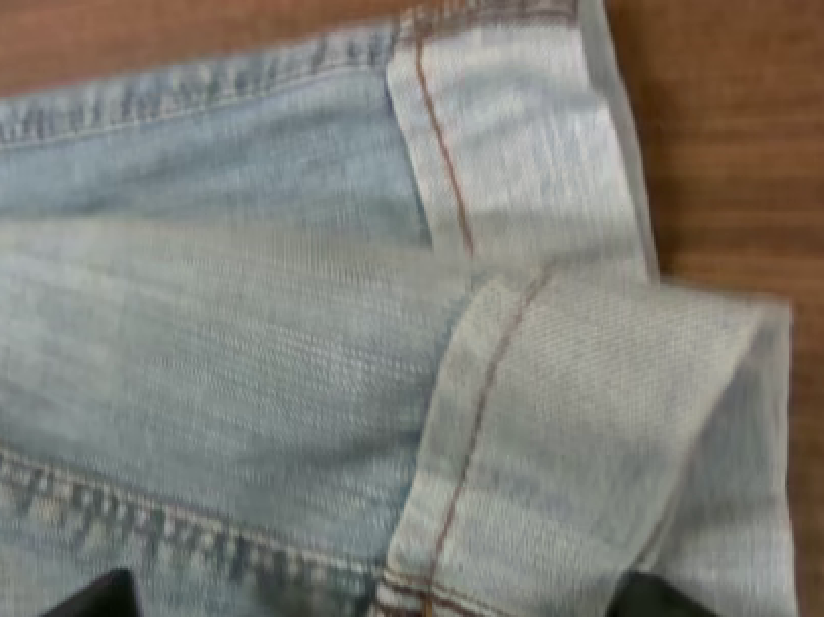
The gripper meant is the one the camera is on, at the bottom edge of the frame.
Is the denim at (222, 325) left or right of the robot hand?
Going by the photo, left.
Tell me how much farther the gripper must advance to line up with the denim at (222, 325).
Still 4.2 cm.
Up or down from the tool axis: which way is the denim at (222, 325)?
Move the gripper up.
